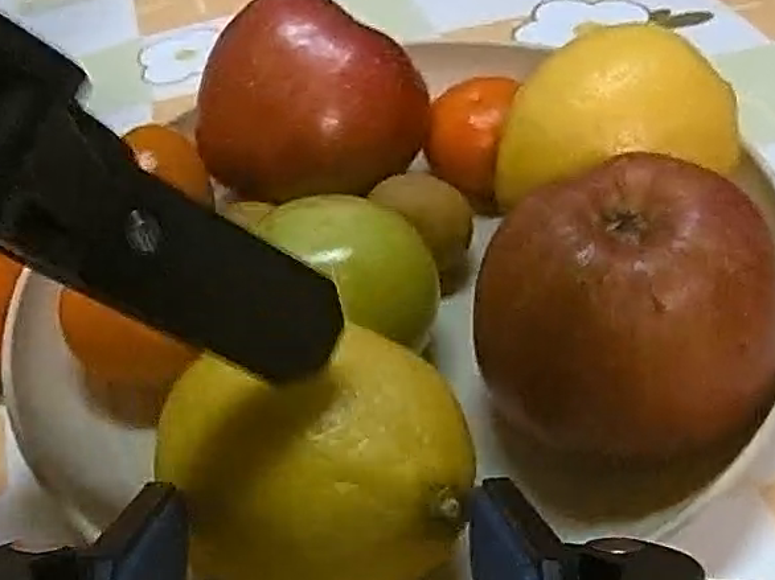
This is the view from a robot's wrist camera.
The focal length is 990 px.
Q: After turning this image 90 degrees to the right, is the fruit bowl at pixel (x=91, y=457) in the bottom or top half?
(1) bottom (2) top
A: (2) top
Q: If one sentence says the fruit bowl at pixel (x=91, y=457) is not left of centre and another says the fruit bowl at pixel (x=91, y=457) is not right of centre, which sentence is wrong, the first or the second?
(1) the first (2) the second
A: (1) the first
